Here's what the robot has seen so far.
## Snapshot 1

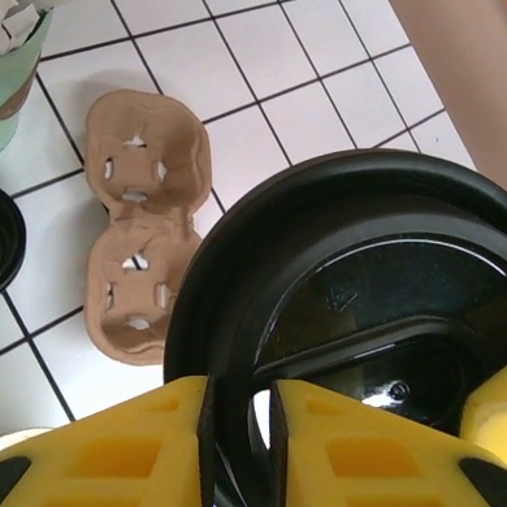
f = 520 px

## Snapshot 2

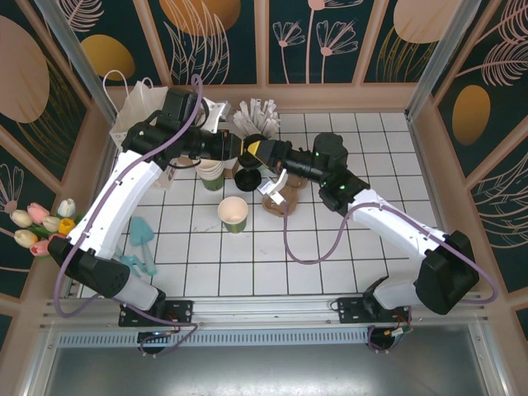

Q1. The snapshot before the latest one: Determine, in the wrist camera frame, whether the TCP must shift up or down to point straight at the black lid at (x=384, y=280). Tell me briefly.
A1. Needs to go up.

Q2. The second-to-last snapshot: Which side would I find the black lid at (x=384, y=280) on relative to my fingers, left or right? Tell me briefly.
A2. Right!

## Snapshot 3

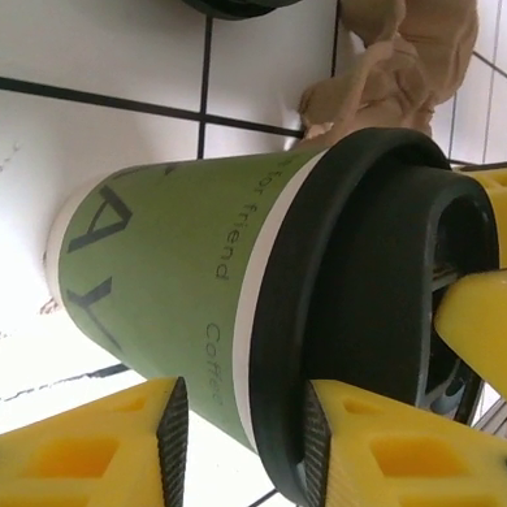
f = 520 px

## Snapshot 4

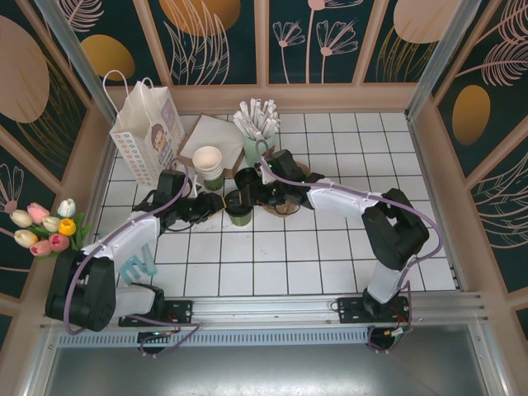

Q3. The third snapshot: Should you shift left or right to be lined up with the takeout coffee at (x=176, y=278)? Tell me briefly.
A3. Left, as far as I can tell.

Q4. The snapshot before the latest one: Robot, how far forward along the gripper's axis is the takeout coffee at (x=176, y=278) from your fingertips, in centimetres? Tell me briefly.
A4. Something like 2.9 cm.

